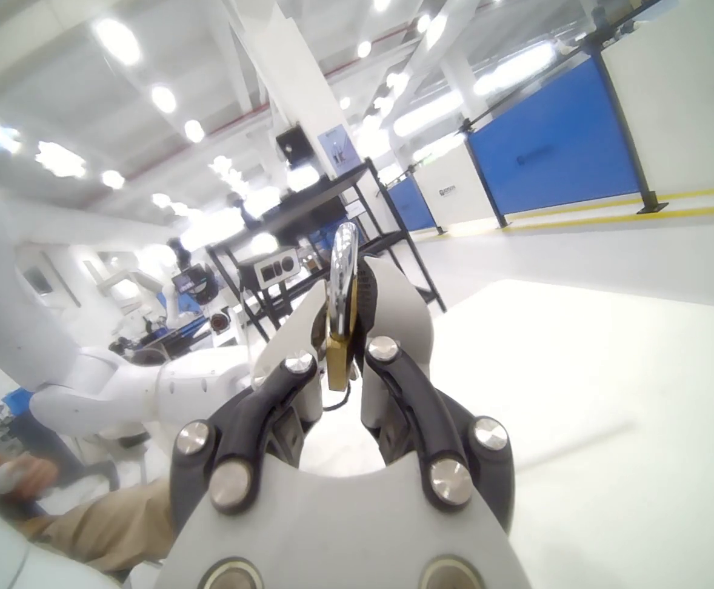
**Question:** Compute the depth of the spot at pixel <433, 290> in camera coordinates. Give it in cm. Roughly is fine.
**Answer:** 134 centimeters

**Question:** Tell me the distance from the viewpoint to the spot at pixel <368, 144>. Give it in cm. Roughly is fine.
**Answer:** 615 centimeters

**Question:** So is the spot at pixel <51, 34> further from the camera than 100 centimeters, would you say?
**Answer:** Yes

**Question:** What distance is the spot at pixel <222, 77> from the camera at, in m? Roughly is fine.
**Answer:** 4.10 meters

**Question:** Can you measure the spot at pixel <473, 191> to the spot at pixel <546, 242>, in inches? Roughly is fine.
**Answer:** 48 inches

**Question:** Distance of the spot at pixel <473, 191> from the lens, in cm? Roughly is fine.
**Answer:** 318 centimeters

